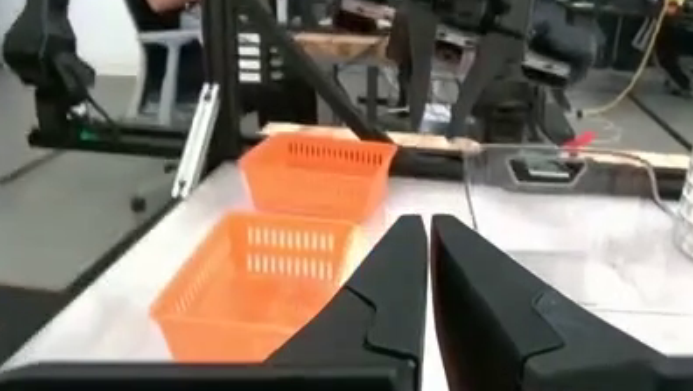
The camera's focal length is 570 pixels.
Is pixel (522,316) more distant from the camera than 0.05 m? True or false?
=> True.
Which has the larger depth value, pixel (527,304) or pixel (336,27)?
=> Pixel (336,27).
What's the depth to pixel (35,184)?
=> About 2.645 m.
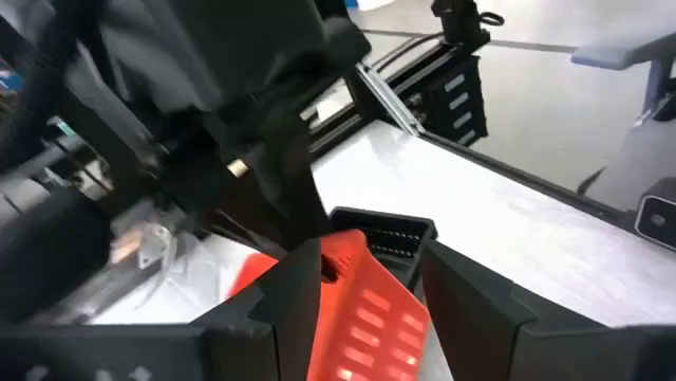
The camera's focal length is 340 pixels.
Is pixel (456,341) more distant from the camera than 0.042 m? True or false?
=> True.
Which has the larger depth value, pixel (226,103) or pixel (543,18)?
=> Pixel (543,18).
What's the depth to pixel (132,200)?
=> About 0.123 m.
